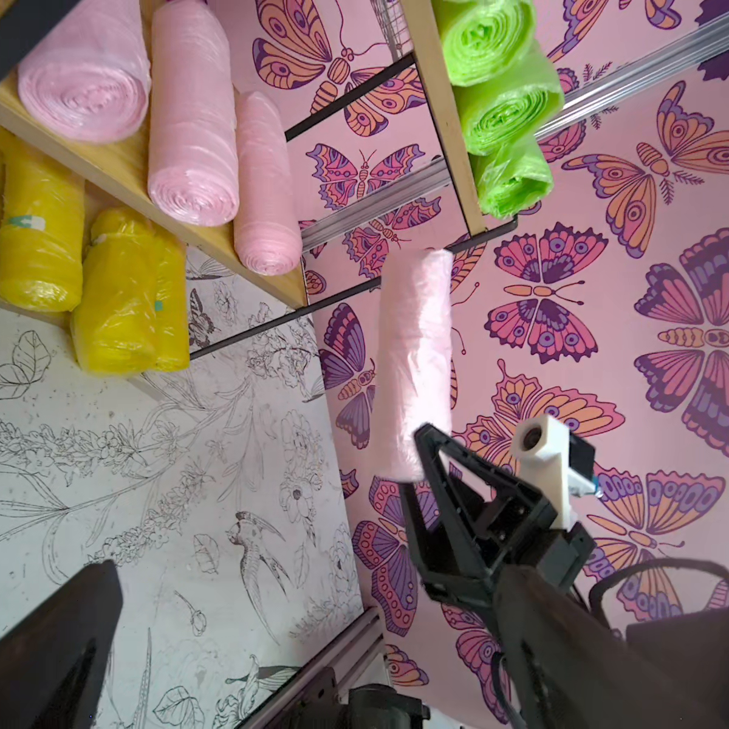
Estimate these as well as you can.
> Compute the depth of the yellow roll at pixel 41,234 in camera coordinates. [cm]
It's roughly 31.0 cm from the lens.
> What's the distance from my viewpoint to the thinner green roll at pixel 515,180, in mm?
I'd estimate 309 mm.
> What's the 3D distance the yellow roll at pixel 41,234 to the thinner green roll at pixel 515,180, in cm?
That's roughly 36.0 cm.
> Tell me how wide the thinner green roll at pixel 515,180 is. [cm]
Just about 4.9 cm.
